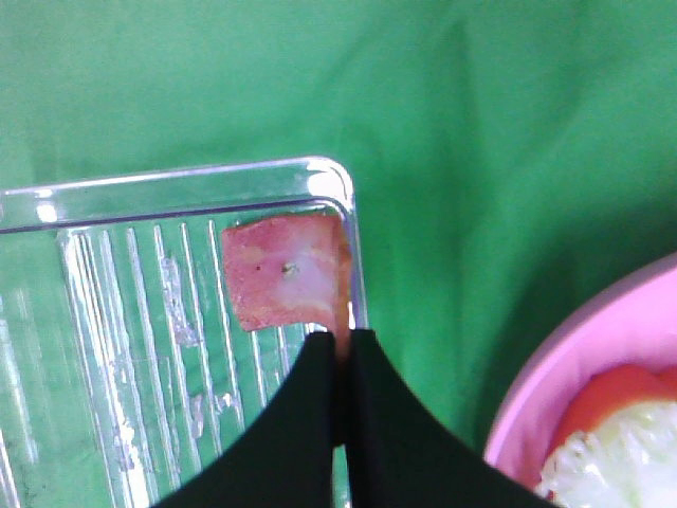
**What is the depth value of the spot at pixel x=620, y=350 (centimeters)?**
around 18.6 centimeters

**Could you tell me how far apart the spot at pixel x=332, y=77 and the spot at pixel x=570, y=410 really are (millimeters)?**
around 148 millimeters

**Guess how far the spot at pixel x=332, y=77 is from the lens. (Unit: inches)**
around 7.4 inches

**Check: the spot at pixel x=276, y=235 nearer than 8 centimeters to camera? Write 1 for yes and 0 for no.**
0

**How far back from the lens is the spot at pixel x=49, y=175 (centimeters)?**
around 21.0 centimeters

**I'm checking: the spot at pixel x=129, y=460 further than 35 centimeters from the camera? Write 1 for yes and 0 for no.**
0

